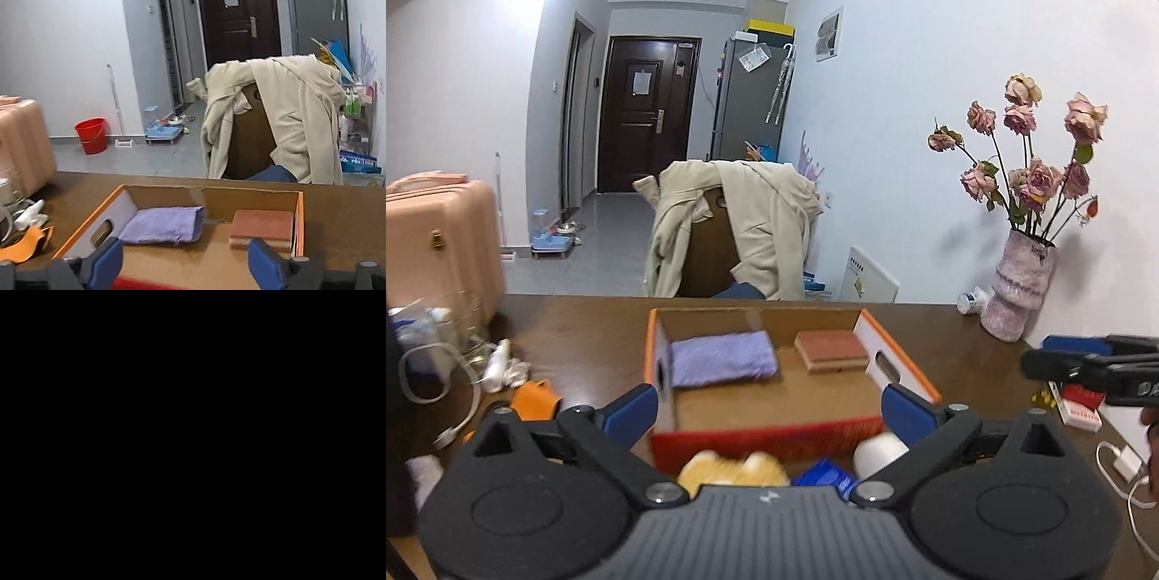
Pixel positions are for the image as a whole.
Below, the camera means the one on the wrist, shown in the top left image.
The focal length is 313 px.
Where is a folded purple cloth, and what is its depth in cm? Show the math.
Pixel: (163, 224)
Opposite edges: (125, 227), (203, 225)
Span in the image = sqrt((203 - 125)^2 + (227 - 225)^2) = 78 px
Physical span ≈ 13.8 cm
Distance from the camera = focal length * physical span / span in the image = 313 * 13.8 / 78 = 55.4 cm
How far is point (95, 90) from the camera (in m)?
3.005
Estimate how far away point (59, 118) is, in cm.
330.9
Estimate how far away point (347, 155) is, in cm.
173.6
